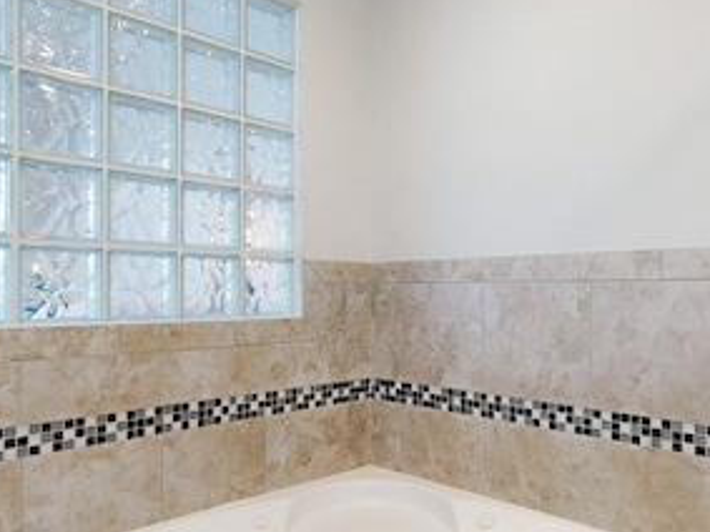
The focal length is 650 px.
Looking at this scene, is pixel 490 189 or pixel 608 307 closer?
pixel 608 307

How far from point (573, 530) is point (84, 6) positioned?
185cm

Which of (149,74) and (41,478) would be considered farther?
(149,74)

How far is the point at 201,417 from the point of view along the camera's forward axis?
1831 millimetres

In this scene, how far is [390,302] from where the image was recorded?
2240 millimetres

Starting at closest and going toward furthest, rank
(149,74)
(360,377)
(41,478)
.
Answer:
1. (41,478)
2. (149,74)
3. (360,377)

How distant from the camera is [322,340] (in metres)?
2.15

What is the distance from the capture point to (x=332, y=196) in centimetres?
224

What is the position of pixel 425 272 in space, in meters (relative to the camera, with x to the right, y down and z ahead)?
(0.23, 0.03, 2.14)

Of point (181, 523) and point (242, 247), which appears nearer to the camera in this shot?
point (181, 523)

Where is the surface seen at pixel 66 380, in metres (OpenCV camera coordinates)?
(-0.69, 0.28, 1.59)

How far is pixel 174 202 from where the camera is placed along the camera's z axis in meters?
1.88

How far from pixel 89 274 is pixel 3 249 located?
210 millimetres

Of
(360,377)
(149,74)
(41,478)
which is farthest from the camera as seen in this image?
(360,377)

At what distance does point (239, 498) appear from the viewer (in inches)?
75.0

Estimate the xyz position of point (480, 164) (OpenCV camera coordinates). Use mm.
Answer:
(390, -308, 2012)

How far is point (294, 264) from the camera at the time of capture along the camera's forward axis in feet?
7.07

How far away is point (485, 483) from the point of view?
1.94 meters

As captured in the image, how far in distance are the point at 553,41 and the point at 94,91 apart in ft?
4.12

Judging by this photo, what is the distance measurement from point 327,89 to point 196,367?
3.40 feet

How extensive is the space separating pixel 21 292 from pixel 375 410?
119 cm

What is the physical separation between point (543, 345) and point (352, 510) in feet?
2.47

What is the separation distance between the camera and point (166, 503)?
1745 millimetres
